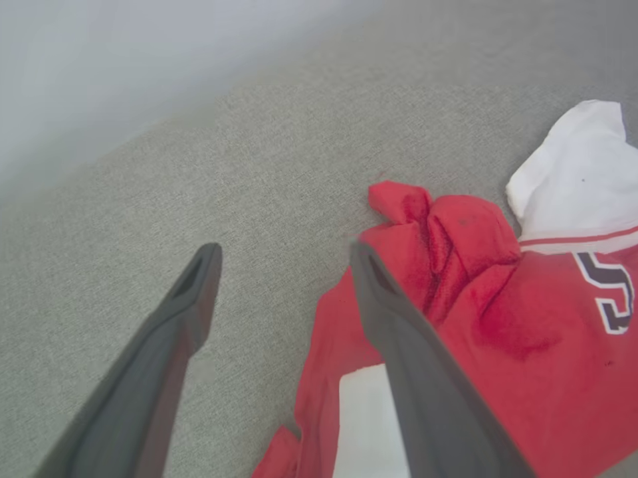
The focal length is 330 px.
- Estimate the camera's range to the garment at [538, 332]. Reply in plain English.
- The distance from the camera to the garment at [538, 332] comes out to 17.5 centimetres.
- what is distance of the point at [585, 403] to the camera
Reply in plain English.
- In camera coordinates, the point at [585, 403] has a depth of 17.3 centimetres.
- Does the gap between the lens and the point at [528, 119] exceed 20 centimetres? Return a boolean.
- true
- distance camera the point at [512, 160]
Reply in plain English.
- The point at [512, 160] has a depth from the camera of 27.2 centimetres.
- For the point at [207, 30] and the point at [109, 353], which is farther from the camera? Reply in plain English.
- Comparing the point at [207, 30] with the point at [109, 353], the object at greater depth is the point at [207, 30].
